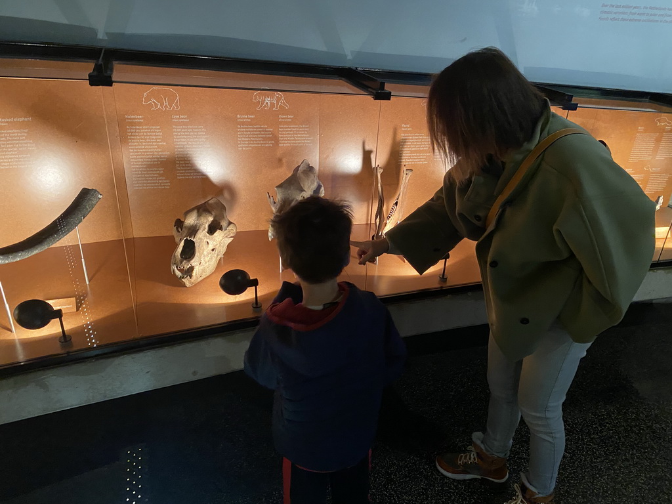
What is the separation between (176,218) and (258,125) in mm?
660

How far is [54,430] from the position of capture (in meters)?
2.15

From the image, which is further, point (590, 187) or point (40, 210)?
point (40, 210)

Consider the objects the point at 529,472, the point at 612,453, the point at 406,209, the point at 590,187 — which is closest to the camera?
the point at 590,187

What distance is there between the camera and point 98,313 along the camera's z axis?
227cm

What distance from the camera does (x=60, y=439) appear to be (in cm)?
211

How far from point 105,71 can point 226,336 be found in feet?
4.33

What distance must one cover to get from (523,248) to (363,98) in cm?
125

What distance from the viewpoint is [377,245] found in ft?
5.91

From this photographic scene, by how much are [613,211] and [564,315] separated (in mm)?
377

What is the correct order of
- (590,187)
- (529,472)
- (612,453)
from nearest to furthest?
(590,187) → (529,472) → (612,453)

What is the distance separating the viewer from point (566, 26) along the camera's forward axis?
2.94m

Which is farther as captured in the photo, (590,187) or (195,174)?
(195,174)

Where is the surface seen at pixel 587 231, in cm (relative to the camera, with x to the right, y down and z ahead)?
(67, -5, 124)

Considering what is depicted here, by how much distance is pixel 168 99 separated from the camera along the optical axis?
212 cm

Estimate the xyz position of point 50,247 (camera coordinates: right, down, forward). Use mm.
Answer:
(-1318, -23, 2133)

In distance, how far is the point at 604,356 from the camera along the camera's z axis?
9.63 ft

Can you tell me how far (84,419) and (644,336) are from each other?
3444 millimetres

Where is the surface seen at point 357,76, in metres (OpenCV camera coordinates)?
(0.11, -0.93, 2.44)

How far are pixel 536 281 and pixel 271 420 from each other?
1475 mm

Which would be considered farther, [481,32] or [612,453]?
[481,32]

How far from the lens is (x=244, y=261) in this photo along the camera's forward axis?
2.64 meters

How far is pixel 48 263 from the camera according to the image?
2.26 meters
